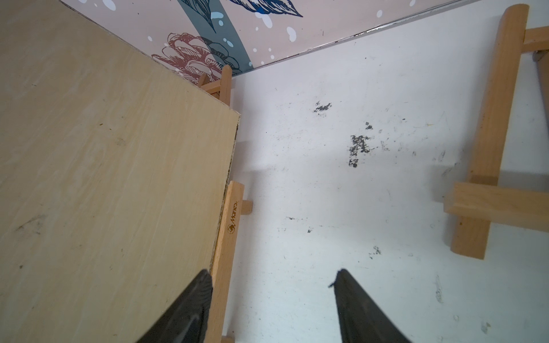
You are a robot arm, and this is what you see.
> What depth does the camera see the easel ledge at (223, 266) at?
around 22.6 centimeters
> Give the horizontal offset in the image from the fingertips to the easel ledge at (223, 266).
left 5.9 centimeters
